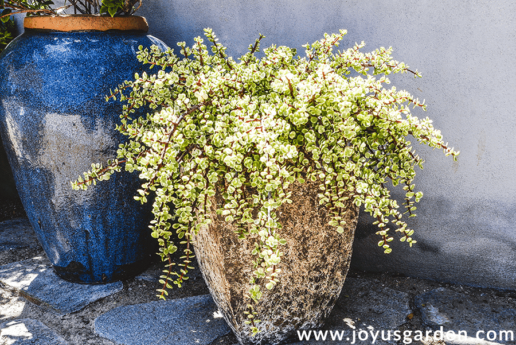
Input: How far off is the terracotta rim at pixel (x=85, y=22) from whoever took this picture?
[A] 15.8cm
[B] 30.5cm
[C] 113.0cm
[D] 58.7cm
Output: [C]
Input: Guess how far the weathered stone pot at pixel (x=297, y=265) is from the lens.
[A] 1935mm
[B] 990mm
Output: [B]
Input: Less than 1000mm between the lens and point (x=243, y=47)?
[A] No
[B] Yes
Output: [A]
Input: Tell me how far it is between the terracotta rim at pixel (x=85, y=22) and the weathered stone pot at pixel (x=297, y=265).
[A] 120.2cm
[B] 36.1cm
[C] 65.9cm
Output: [C]
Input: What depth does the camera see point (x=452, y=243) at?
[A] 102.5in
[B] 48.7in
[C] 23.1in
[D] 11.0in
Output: [B]
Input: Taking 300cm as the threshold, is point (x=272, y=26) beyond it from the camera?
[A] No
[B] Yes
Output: [A]
